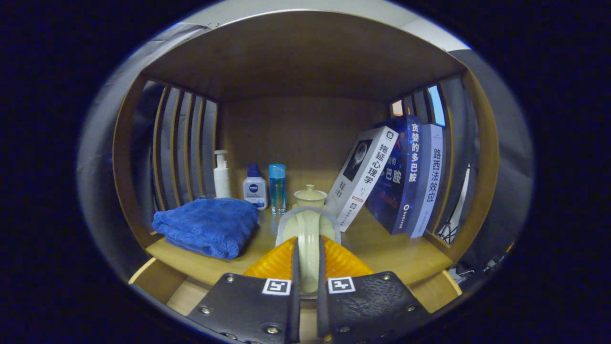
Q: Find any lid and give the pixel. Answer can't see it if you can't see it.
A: (310, 193)
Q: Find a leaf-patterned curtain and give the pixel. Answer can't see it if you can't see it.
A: can't see it
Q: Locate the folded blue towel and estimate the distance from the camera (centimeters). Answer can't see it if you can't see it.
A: (205, 227), 19 centimeters
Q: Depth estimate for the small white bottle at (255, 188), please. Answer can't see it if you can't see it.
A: 38 centimeters.
